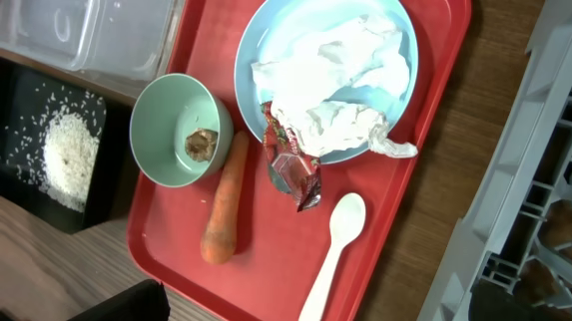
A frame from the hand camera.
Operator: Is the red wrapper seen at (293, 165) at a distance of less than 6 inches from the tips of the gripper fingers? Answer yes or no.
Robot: No
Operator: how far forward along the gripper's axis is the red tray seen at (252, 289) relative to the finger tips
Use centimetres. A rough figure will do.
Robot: Looks like 21 centimetres.
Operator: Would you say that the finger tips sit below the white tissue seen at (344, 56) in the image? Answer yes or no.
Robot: Yes.
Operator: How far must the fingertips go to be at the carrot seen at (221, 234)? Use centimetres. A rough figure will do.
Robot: Distance is 26 centimetres.
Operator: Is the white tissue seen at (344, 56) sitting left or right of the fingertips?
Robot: Right, no doubt.
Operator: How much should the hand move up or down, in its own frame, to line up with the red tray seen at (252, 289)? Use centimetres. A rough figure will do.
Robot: The up/down move of the end effector in its own frame that lines it up with the red tray seen at (252, 289) is 20 centimetres down.
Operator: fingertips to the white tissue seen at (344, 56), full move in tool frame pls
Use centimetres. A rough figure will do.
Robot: The gripper should go 2 centimetres to the right, 5 centimetres up and 23 centimetres forward.
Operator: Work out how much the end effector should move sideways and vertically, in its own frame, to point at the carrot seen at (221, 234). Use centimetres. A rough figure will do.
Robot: The alignment correction needed for the carrot seen at (221, 234) in the tool frame is 10 centimetres to the left and 12 centimetres down.
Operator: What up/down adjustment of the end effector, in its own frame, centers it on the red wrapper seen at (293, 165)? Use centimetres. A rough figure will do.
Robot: The up/down offset of the red wrapper seen at (293, 165) from the tool axis, in the tool frame, is 5 centimetres down.
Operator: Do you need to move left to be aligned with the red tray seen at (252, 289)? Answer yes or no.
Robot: Yes
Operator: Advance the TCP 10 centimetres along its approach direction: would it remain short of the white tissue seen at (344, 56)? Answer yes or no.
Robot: Yes
